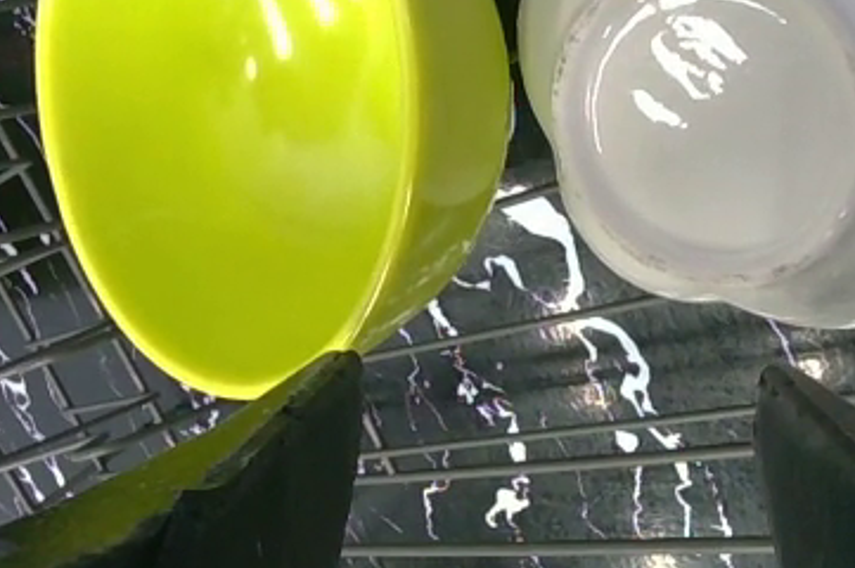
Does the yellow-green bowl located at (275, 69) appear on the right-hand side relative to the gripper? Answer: No.
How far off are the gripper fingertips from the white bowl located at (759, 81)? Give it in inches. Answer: The white bowl located at (759, 81) is 2.2 in away.
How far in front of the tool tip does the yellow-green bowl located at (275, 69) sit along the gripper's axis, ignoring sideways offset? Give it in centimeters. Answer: Still 8.7 cm.
